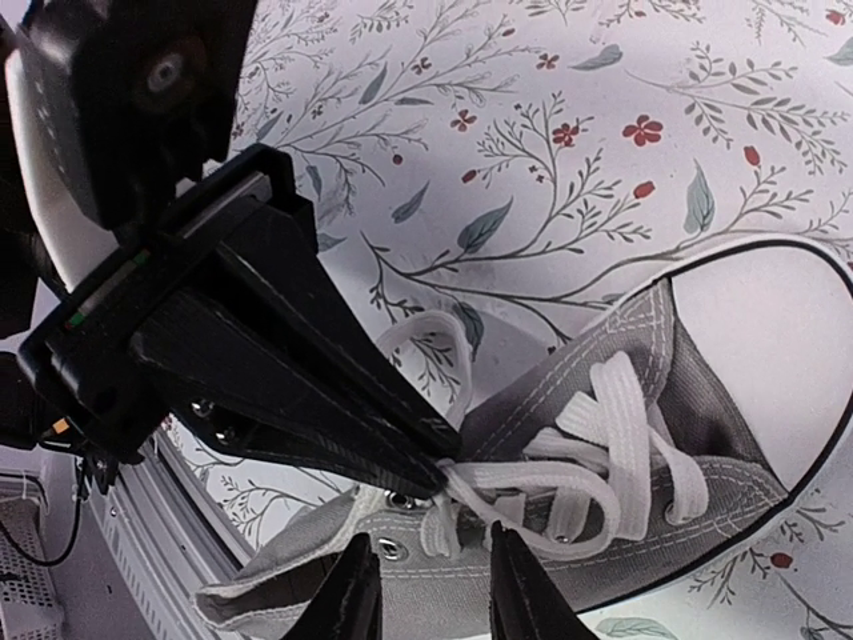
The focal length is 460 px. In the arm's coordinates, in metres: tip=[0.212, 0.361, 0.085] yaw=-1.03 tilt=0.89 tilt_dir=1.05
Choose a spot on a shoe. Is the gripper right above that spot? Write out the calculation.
Shoe: at (661, 443)
Where the gripper would land: (470, 537)
Error right in the image ≈ 0.049 m
Error up in the image ≈ 0.021 m
Image right, in the arm's axes = (cos(yaw), sin(yaw)) = (cos(-1.03), sin(-1.03)) = (0.515, -0.857)
Image up, in the arm's axes = (-sin(yaw), cos(yaw)) = (0.857, 0.515)
Move = error right × image right + error up × image up = 0.049 × (0.515, -0.857) + 0.021 × (0.857, 0.515) = (0.043, -0.031) m
Target = tip + move = (0.212, 0.361) + (0.043, -0.031) = (0.255, 0.330) m
Distance to move = √(0.043² + (-0.031)²) = 0.053 m
Lined up (within 0.02 m)? 0.053 ≥ 0.02, so no
